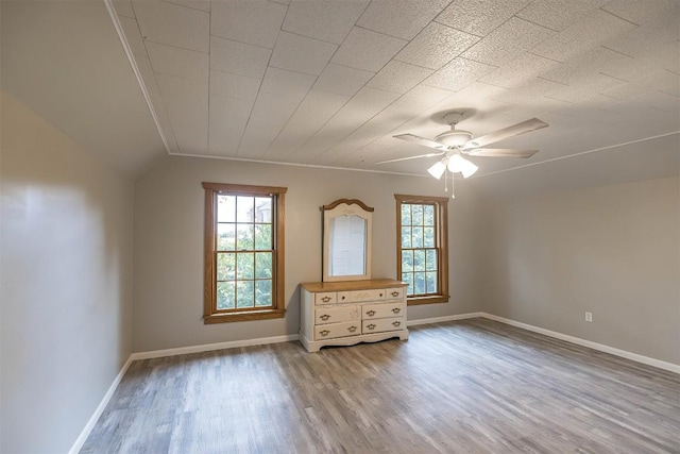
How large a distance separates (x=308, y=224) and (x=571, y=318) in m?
3.86

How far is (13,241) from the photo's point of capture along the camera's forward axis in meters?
1.50

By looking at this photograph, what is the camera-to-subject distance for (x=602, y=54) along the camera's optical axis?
174cm

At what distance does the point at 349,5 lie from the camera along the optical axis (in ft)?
4.54

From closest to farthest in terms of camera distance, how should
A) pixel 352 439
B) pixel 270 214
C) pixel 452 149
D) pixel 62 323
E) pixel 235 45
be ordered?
pixel 235 45 < pixel 62 323 < pixel 352 439 < pixel 452 149 < pixel 270 214

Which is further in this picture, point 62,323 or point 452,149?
point 452,149

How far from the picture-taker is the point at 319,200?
4676 mm

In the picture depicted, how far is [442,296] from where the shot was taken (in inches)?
216

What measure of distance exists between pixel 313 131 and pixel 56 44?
1.93 metres

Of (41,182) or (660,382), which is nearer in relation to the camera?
(41,182)

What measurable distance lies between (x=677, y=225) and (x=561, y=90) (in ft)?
9.02

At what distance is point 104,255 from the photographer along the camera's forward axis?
2764mm

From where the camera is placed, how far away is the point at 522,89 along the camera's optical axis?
2.18m

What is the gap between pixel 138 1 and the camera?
1345 millimetres

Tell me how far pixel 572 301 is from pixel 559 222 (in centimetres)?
110

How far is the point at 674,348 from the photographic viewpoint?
3.54 m

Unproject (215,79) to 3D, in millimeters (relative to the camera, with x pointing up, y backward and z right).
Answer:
(923, -2039, -781)

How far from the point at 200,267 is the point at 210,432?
2.09 m

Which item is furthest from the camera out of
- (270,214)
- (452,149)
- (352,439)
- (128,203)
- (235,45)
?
(270,214)

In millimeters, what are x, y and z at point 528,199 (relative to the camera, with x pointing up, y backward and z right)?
(431, -5090, 2943)

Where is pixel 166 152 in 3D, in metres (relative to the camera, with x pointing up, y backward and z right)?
(0.86, -3.77, -2.01)

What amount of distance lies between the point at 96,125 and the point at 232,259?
241 centimetres

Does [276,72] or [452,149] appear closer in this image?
[276,72]
